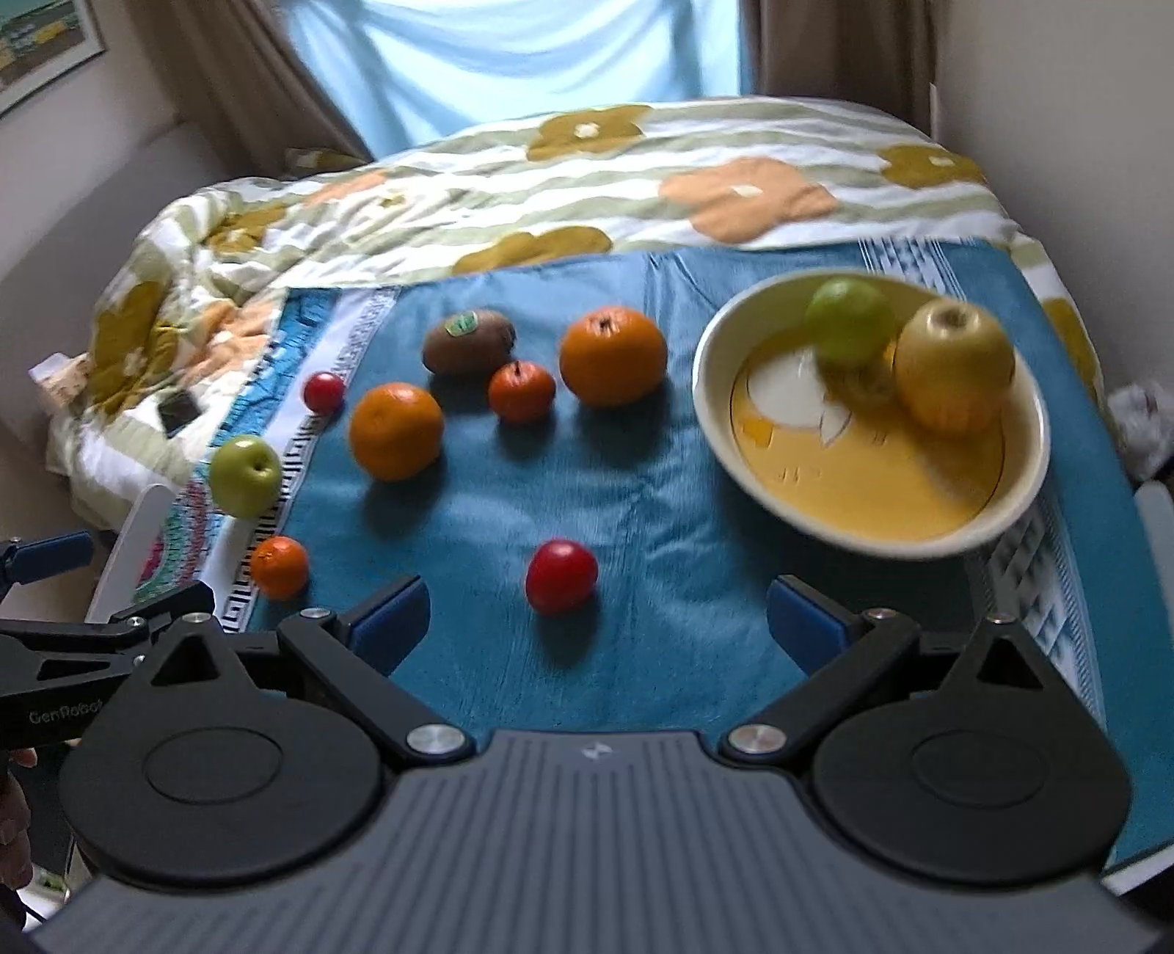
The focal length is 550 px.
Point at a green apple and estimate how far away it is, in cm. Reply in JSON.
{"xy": [245, 475], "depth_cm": 29.7}
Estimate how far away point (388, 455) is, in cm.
29.5
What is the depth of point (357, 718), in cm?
6.2
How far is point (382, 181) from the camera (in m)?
1.097
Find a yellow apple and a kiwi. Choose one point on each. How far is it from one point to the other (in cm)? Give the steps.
Yellow apple: at (954, 375), depth ~ 22.9 cm
Kiwi: at (470, 342), depth ~ 34.2 cm
Difference across the image ~ 26.1 cm
Depth difference = 34.2 - 22.9 = 11.3 cm
Distance = sqrt(difference across the image**2 + depth difference**2) = sqrt(26.1**2 + 11.3**2) = 28.4 cm
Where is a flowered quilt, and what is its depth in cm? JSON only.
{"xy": [588, 184], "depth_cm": 92.2}
